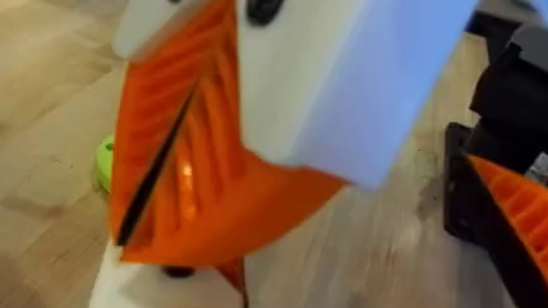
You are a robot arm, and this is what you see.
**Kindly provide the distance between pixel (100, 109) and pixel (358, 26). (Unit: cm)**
41.6

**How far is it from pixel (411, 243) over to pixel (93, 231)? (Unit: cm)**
26.7

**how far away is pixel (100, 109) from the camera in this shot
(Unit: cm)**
45.9

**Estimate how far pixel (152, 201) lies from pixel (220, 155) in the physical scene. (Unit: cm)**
2.7

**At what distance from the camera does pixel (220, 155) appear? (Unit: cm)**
11.5

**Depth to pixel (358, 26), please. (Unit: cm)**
9.1

